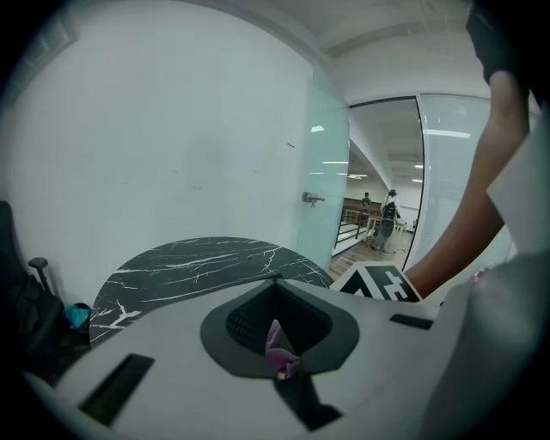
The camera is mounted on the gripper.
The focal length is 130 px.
Quick one: point (375, 238) nearer the lens than the handle near (310, 198)? Write 1 for yes and 0 for no. -> 0
So how far away from us is point (375, 233) in this picture? -> Point (375, 233) sits about 3501 millimetres away.
Which is the closer of the two, point (326, 254) or point (263, 265)? -> Point (263, 265) sits closer.
Which one is deeper in the image, point (271, 204) or point (370, 273)? -> Point (271, 204) is further away.
In the actual world, point (326, 254) is how far from the handle near (310, 198)? -> Straight line: 986 millimetres.
If I drew a straight line from point (370, 273) to point (271, 204), how long would it be? -> Roughly 878 millimetres.
Point (175, 268) — depth? -> I'd estimate 385 millimetres.
